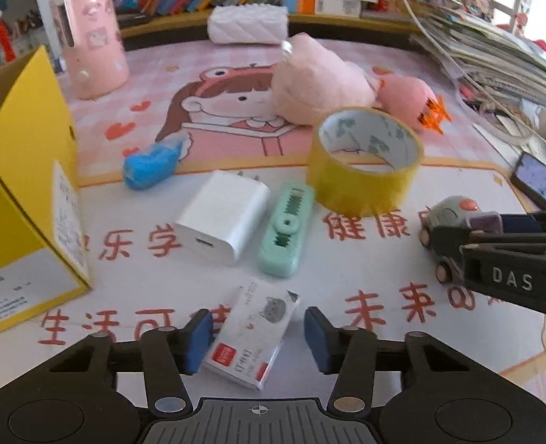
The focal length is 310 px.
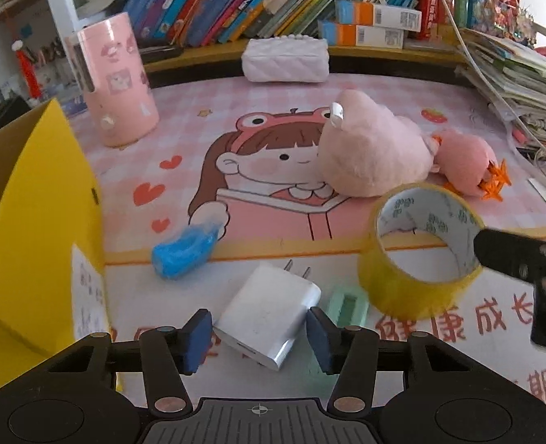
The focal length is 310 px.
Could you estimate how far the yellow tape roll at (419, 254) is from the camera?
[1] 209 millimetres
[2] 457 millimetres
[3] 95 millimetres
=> [1]
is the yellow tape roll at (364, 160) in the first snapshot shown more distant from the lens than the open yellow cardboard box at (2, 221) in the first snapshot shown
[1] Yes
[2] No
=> [1]
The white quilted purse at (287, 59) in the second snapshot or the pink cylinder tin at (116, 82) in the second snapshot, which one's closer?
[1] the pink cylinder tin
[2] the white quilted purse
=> [1]
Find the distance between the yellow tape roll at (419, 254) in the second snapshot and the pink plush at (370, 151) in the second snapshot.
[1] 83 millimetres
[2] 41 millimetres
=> [1]
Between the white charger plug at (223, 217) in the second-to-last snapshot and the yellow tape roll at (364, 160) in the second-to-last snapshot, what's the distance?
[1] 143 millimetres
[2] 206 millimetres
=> [1]
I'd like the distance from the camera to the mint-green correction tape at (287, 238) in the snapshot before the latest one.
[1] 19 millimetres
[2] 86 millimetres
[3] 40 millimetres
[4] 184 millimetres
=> [4]
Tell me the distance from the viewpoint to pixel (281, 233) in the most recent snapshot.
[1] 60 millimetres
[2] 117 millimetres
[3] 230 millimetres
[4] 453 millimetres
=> [3]
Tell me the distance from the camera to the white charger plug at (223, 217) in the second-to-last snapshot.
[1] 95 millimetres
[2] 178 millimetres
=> [2]
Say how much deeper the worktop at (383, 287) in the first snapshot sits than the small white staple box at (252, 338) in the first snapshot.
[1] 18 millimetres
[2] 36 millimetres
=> [2]
